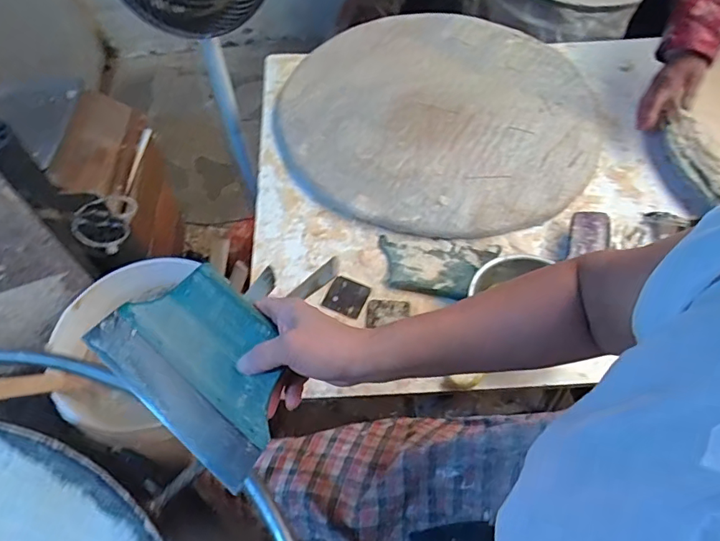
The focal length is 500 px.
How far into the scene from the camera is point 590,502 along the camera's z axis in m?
0.269

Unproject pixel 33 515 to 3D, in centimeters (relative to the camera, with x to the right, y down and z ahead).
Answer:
(-29.3, 22.1, 45.1)

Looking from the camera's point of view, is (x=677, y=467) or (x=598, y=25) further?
(x=598, y=25)

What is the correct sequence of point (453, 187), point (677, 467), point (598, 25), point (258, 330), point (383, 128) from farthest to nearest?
point (598, 25)
point (383, 128)
point (453, 187)
point (258, 330)
point (677, 467)

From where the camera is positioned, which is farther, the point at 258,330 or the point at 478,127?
the point at 478,127

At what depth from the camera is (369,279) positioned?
80.1 centimetres

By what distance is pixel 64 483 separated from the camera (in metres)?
0.466

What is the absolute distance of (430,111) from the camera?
98.2 cm

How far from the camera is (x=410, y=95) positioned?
1.009 metres

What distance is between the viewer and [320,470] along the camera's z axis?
0.566m

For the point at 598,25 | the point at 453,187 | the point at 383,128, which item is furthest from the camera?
the point at 598,25

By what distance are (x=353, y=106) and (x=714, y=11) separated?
2.085 ft

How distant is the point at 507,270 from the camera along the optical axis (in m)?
0.746

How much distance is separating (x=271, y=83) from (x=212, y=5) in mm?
222

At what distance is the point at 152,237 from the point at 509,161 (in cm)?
126.1

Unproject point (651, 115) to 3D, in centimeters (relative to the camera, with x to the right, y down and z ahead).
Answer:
(51.4, -27.3, 88.3)

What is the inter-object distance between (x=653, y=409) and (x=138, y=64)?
8.704 ft

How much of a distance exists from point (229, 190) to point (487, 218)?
1.162 metres

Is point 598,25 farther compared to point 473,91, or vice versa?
point 598,25

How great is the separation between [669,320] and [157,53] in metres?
2.553

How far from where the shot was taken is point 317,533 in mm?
545

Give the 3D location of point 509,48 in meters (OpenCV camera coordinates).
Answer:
(0.319, -0.474, 1.071)

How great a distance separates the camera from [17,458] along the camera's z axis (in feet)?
1.570
